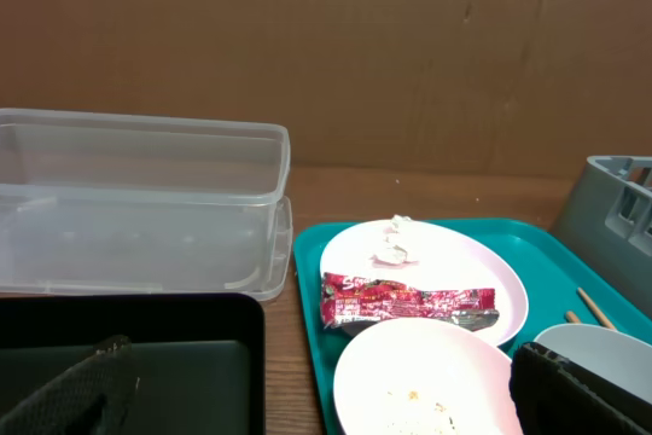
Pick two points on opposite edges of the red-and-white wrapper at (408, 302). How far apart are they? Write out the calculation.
True span ≈ 13.2 cm
Edge pixels: (321, 300), (494, 304)
Span in pixels = √((494 − 321)² + (304 − 300)²) = 173 px
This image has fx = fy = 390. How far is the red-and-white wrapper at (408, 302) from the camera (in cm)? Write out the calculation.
Depth = focal length × true span / span in pixels = 390 × 13.2 / 173 = 29.8 cm
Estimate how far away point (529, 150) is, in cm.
62.6
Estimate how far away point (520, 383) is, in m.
0.092
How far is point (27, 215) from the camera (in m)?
0.299
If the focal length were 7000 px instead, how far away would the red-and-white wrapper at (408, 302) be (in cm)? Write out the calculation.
Depth = focal length × true span / span in pixels = 7000 × 13.2 / 173 = 534.1 cm
